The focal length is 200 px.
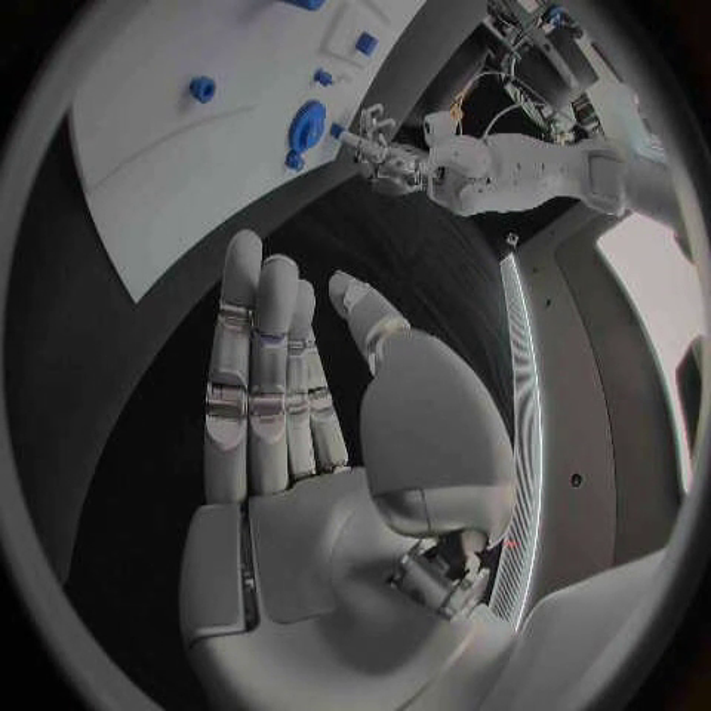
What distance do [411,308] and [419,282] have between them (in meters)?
0.182

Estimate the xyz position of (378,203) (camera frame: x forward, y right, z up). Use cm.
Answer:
(98.8, 16.4, 68.3)

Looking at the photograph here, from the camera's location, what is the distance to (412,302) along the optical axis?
86.8 centimetres

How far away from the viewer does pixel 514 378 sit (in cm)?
122.6

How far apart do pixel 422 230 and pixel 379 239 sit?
1.448ft

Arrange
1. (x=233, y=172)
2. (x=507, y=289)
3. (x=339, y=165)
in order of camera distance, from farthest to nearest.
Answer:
(x=507, y=289) > (x=339, y=165) > (x=233, y=172)

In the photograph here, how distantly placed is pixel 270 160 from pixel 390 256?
78.6 centimetres

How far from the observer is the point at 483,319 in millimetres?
1193

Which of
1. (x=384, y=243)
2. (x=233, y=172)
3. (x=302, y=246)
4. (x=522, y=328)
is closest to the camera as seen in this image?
(x=233, y=172)

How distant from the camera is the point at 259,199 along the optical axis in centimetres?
22.9

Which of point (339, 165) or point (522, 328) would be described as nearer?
point (339, 165)

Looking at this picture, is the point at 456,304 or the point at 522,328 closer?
the point at 456,304

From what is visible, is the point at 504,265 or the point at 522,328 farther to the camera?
the point at 504,265

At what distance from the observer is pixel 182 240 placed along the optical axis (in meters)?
0.143

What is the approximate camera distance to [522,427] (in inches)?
40.07

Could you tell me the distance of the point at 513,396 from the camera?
1165 millimetres

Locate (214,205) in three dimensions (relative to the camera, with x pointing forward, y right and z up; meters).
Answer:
(0.155, -0.140, 0.124)

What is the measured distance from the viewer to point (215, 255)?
0.717 ft

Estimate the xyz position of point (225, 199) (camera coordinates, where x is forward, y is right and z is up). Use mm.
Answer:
(165, -133, 135)

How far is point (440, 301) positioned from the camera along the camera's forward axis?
3.215ft

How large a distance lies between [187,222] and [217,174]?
4.6 cm

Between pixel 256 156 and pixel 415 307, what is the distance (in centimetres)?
81.2
